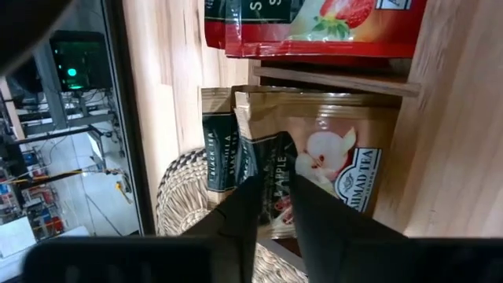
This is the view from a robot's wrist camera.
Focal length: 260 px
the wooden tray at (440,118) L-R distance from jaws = 77 mm to the right
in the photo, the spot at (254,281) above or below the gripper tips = below
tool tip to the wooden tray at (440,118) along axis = 18 mm
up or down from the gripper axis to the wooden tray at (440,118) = up
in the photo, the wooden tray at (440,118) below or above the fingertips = above
